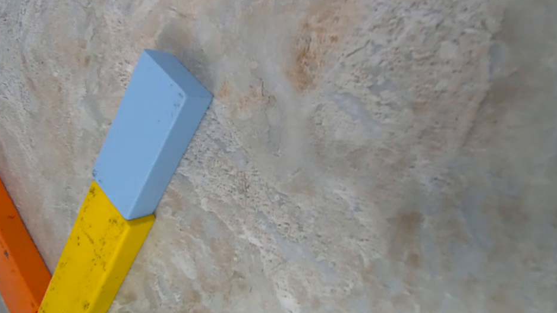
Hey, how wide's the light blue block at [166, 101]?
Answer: 0.033 m
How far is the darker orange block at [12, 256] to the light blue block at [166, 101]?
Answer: 0.145 m
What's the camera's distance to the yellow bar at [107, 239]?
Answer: 0.177 m
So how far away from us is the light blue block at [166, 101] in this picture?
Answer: 0.152 m
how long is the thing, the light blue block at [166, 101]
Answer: 0.063 m
